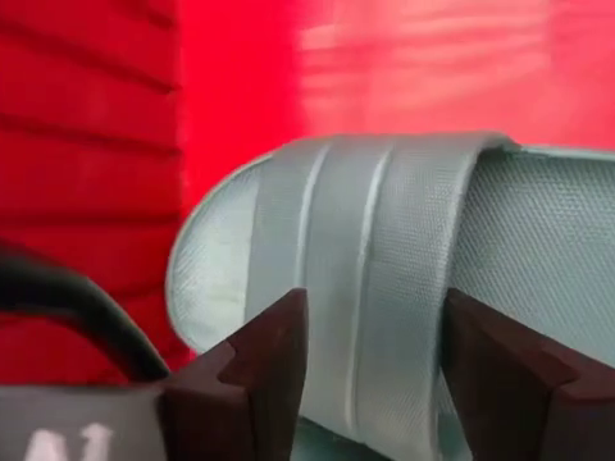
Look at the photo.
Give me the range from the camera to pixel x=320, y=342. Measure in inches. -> 4.7
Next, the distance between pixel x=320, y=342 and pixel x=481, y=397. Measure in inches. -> 2.0
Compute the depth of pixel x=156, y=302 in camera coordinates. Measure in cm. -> 19.2
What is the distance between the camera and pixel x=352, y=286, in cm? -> 11.2
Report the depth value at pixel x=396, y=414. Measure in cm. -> 10.6
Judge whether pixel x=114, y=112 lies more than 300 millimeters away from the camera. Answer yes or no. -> No.
